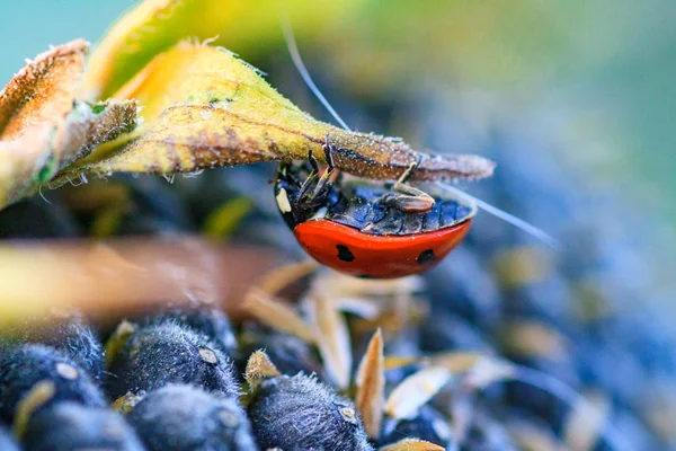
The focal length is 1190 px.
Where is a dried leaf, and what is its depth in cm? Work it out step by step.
Pixel: (245, 127)
Endpoints: (116, 97), (491, 165)
Size in pixels = √((491 - 116)² + (165 - 97)²) = 381 px
Real size ≈ 1.3 cm
Distance = focal length · real size / size in pixels = 1190 · 1.3 / 381 = 4.1 cm
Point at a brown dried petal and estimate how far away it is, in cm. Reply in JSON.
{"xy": [332, 339], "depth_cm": 4.8}
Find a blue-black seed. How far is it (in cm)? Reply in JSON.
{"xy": [170, 362], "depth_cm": 3.8}
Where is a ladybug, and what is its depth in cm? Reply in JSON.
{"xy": [368, 221], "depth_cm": 4.9}
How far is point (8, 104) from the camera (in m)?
0.04
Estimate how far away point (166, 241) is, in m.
0.05
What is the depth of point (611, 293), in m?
0.07
